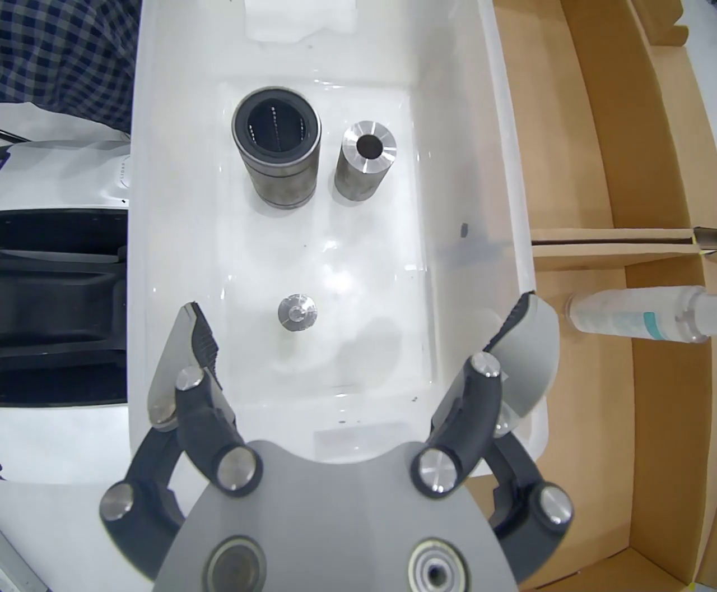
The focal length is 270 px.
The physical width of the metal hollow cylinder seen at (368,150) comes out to 4 centimeters.
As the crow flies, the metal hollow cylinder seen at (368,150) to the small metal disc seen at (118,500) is 21 centimeters.
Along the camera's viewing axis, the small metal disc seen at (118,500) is 6 centimeters out.
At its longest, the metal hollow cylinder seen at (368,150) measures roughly 6 centimeters.
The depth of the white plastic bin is 22 centimeters.
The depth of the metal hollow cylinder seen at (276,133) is 19 centimeters.
